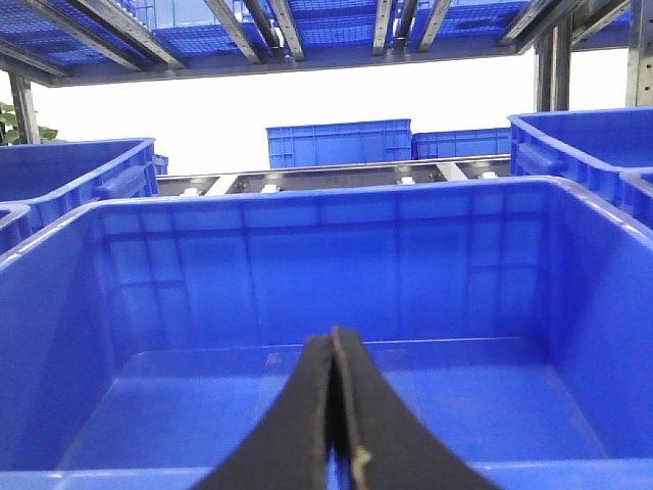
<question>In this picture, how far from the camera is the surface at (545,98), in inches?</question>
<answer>About 74.8 in.</answer>
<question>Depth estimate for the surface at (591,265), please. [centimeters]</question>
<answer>Maybe 37.6 cm.</answer>
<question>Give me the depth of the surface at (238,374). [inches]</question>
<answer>The surface at (238,374) sits about 18.5 in away.</answer>
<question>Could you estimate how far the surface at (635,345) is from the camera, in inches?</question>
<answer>It's 12.7 in away.</answer>
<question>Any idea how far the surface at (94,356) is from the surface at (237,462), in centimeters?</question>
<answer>Just about 42.5 cm.</answer>
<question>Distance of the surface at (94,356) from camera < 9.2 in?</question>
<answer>No</answer>
